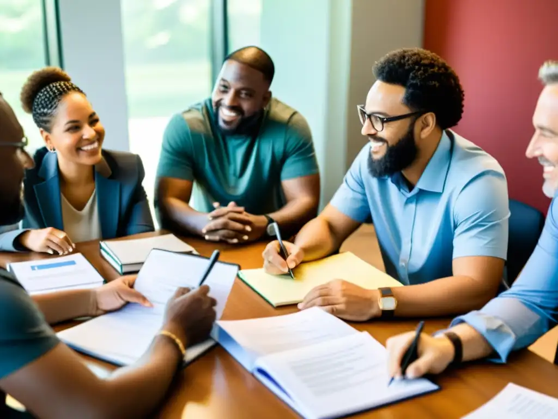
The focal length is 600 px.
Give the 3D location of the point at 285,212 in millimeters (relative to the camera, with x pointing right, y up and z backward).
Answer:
(24, -11, -2291)

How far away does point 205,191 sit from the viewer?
2.52 m

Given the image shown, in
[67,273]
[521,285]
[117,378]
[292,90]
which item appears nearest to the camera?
[117,378]

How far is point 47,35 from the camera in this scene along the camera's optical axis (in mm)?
3500

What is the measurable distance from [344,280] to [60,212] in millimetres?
1085

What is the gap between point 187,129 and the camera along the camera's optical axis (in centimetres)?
242

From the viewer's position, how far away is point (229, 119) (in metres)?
2.43

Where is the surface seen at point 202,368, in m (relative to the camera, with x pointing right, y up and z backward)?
(-0.15, -0.31, -1.18)

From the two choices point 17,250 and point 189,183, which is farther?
point 189,183

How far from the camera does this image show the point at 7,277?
37.2 inches

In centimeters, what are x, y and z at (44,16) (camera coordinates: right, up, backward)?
(-135, 111, -347)

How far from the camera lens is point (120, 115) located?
359 cm

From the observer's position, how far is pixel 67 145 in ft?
6.80

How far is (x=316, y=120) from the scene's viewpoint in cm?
387

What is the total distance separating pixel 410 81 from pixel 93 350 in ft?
3.71

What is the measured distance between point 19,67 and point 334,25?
1.89 metres

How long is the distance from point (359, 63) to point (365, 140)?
19.0 inches

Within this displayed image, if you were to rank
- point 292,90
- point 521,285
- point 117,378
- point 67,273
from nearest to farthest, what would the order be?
point 117,378 < point 521,285 < point 67,273 < point 292,90

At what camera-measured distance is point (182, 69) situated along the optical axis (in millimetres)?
4238

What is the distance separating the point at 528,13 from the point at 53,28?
2.60 m

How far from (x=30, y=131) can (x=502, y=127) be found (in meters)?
2.69

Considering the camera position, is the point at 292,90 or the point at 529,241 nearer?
the point at 529,241

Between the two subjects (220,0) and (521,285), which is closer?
(521,285)
